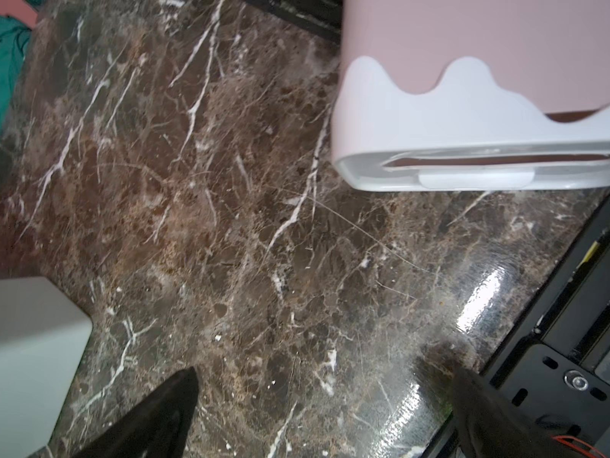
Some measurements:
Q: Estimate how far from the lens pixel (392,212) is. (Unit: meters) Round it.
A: ~0.24 meters
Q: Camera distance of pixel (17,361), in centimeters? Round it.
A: ~28 centimeters
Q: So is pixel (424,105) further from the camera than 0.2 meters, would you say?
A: No
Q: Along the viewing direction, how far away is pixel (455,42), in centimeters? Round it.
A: ~12 centimeters
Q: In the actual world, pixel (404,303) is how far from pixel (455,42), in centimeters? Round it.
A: ~19 centimeters
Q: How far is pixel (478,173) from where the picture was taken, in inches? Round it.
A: ~7 inches
